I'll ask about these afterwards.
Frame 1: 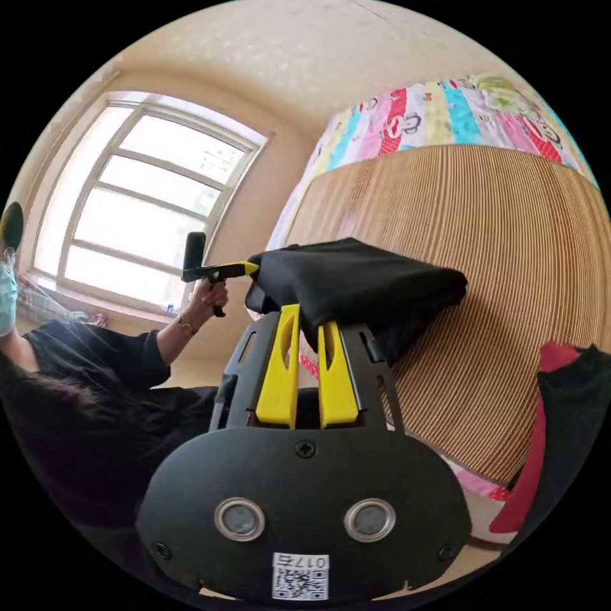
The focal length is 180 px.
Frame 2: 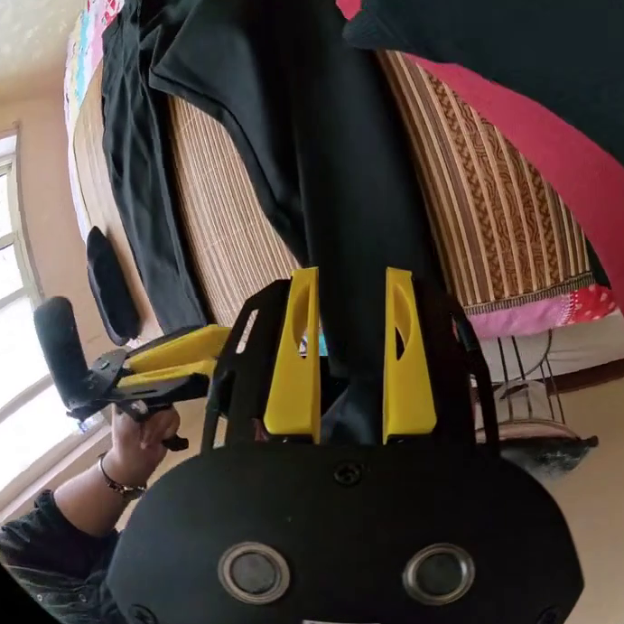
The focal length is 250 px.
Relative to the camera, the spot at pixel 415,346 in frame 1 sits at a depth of 30.1 cm.
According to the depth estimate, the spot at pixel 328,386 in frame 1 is 7.1 cm from the camera.
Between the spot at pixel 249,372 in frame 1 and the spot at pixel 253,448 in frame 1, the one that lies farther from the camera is the spot at pixel 249,372 in frame 1.
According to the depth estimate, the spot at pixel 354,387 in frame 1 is 7.0 cm from the camera.
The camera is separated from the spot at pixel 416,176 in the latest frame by 16.3 cm.
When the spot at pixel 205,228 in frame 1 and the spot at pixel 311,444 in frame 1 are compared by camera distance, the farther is the spot at pixel 205,228 in frame 1.
